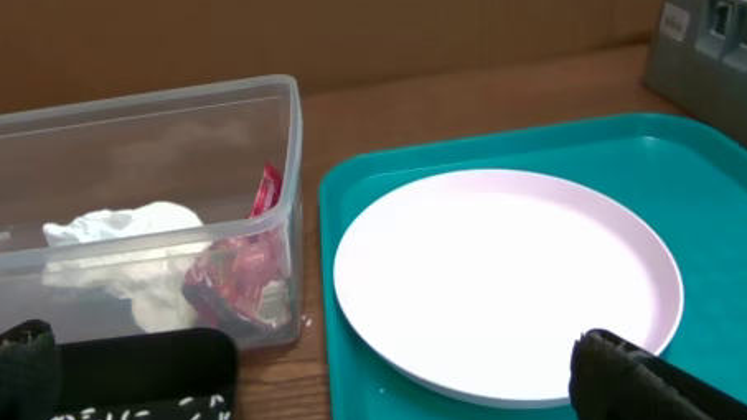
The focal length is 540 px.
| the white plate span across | 0.18 m |
